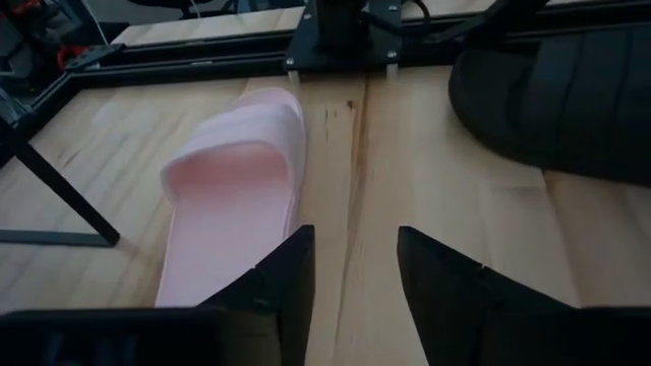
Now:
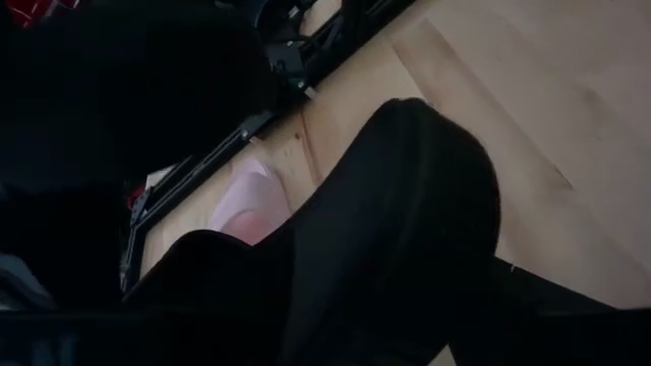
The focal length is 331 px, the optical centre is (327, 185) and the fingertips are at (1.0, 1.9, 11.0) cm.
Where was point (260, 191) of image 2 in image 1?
[291, 133]
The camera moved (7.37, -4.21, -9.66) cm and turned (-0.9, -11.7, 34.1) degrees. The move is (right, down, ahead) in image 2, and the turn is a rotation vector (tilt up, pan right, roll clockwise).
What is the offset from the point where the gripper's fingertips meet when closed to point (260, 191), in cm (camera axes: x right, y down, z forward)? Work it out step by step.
Match in image 1: (291, 133)
Lens distortion: small
Without the rotation = (291, 133) rotated by (0.9, 11.7, -34.1) degrees = (331, 138)
Parallax in x = 331 - 260 = 71 px
Pixels from centre = 331 - 327 = 4 px
Depth = (focal length * move right - pixels from centre * move ahead) / parallax = (331 * 7.37 - 4 * (-9.66)) / 71 = (2439.47 - (-38.64)) / 71 = 2478.11 / 71 = 34.9 cm
Right of the camera = (x - centre x) * depth / focal length = (260 - 327) * 34.9 / 331 = -7.1 cm
Down from the camera = (y - centre y) * depth / focal length = (191 - 185) * 34.9 / 331 = 0.6 cm
From the fingertips = (right, down, depth) - fingertips = (-7.1, 0.6, 34.9) - (1.0, 1.9, 11.0) = (-8.1, -1.3, 23.9) cm
Between the fingers? no
